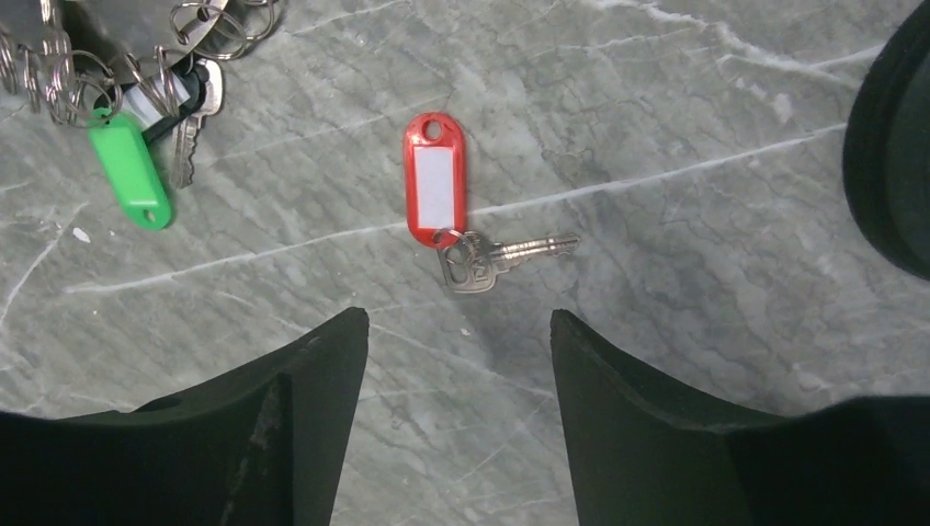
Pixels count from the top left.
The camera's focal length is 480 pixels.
The length of the green-tagged key seen at 117,141 is about 0.04 metres.
The red-tagged key seen at 434,139 is approximately 0.02 metres in width.
From the viewpoint of this photo, the red-tagged key seen at 434,139 is 0.17 metres away.
The physical length of the red-tagged key seen at 434,139 comes to roughly 0.05 metres.
